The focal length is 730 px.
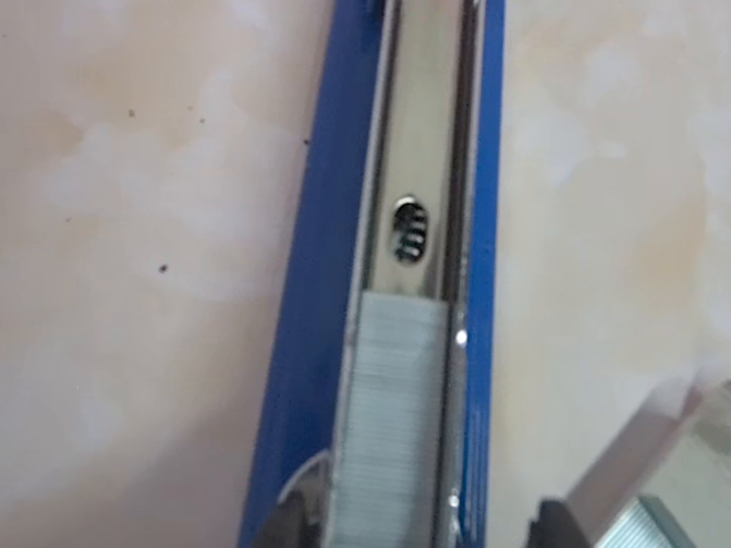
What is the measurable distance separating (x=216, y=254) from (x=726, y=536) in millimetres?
95

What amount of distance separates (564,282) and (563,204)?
0.014 m

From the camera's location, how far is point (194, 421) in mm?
125

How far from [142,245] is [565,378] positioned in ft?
0.249

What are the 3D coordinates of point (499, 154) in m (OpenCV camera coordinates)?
(0.026, -0.022, 0.138)

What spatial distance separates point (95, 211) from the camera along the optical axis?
0.426 ft

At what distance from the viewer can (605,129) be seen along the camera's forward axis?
5.53 inches

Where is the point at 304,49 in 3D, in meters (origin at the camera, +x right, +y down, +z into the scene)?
(-0.012, -0.041, 0.139)

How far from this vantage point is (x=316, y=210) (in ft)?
0.422

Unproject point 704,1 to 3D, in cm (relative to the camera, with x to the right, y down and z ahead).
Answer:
(7.4, -5.6, 14.8)

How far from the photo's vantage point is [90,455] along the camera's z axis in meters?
0.123

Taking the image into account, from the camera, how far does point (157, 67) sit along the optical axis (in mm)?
136

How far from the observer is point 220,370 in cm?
12.7

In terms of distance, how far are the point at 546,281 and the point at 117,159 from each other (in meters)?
0.079

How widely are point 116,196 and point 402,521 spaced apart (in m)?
0.072

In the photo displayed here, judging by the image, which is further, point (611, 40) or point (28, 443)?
point (611, 40)

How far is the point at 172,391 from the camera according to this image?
0.126 meters

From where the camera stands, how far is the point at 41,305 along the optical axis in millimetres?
127

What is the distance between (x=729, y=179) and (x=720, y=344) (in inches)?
1.22
